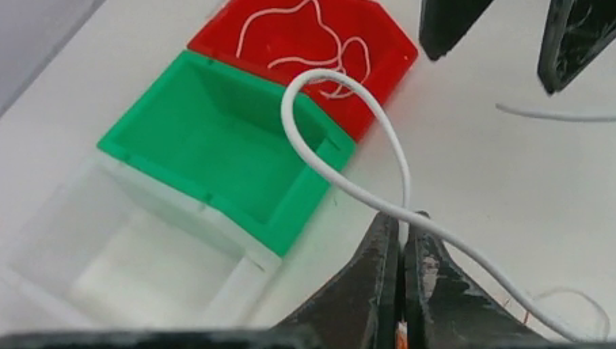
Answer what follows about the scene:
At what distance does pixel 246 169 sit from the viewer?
1.883ft

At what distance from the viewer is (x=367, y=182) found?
53.6cm

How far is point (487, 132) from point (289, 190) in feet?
0.63

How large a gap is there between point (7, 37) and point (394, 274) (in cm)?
71.5

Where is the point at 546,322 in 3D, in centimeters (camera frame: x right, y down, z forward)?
(16.6, 10.4, 39.2)

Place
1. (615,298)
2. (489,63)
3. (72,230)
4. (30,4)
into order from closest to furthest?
(615,298), (72,230), (489,63), (30,4)

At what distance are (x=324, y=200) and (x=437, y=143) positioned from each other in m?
0.12

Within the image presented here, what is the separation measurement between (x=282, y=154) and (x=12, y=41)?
0.36 metres

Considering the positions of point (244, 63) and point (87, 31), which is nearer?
point (244, 63)

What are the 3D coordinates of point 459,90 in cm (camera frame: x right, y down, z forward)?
(15.0, -8.3, 56.3)

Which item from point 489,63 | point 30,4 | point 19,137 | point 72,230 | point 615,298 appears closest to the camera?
point 615,298

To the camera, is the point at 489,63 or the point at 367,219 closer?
the point at 367,219

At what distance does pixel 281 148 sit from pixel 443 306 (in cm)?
49.4

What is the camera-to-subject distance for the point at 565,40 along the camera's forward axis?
0.17 meters

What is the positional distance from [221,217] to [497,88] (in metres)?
0.29

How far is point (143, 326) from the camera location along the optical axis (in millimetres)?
518

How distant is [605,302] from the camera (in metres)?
0.43

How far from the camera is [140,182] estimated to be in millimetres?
501

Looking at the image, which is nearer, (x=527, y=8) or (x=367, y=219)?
(x=367, y=219)

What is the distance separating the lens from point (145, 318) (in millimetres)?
521

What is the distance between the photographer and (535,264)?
1.501 ft

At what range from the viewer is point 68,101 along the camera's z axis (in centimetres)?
68.0

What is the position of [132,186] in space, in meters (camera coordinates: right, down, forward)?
(-0.142, 0.009, 0.519)
